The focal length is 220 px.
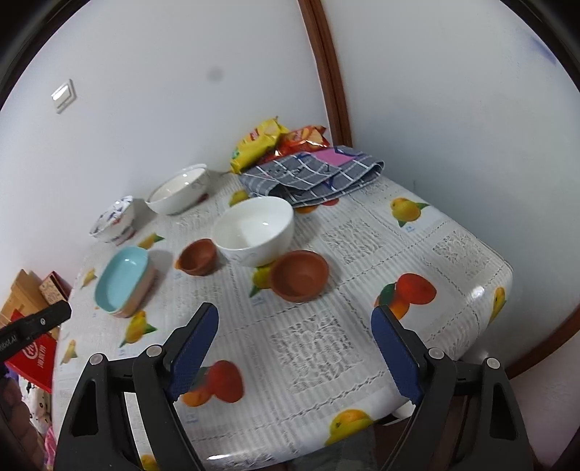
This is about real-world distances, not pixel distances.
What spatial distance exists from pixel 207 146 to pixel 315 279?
55.6 centimetres

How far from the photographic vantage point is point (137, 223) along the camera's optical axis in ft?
1.849

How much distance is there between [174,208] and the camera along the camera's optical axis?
48.7cm

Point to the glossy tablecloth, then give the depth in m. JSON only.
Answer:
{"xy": [362, 308], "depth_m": 0.242}

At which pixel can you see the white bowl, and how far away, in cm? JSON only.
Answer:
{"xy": [253, 230], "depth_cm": 35.4}

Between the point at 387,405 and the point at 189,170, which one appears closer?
the point at 387,405

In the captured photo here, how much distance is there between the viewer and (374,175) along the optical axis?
0.402 meters

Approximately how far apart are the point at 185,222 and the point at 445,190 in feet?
1.988

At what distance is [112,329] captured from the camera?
11.20 inches

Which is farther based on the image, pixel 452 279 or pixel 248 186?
pixel 248 186

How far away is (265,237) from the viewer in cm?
34.8

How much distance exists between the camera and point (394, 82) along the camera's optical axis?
0.385 m

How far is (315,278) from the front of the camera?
0.898ft

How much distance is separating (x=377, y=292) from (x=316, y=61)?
0.714m

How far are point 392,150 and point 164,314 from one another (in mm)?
646

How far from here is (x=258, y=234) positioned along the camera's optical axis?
35.2 centimetres

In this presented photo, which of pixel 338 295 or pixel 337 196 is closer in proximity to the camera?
pixel 338 295

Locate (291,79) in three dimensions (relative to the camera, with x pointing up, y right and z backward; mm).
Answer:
(527, -9, -561)

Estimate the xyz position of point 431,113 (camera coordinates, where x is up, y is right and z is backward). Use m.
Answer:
(0.284, 0.291, -0.345)
